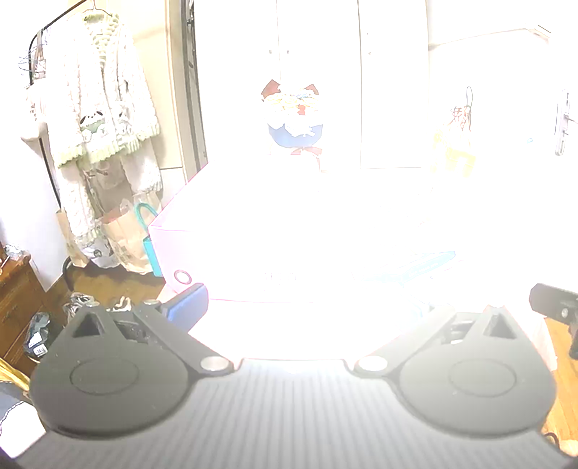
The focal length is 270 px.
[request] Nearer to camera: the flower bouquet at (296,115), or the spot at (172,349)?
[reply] spot at (172,349)
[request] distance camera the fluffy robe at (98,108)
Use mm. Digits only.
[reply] 750
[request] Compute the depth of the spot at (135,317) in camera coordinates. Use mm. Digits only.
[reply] 77
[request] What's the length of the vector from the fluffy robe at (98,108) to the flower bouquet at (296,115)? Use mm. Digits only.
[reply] 752
